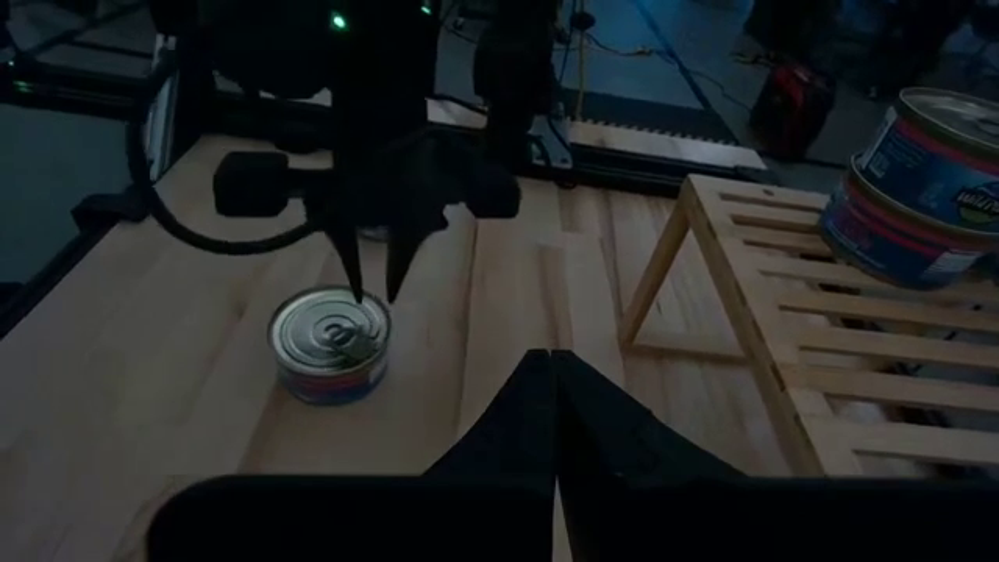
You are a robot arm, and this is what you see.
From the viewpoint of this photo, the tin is 35.8 cm away.
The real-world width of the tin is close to 7.9 cm.
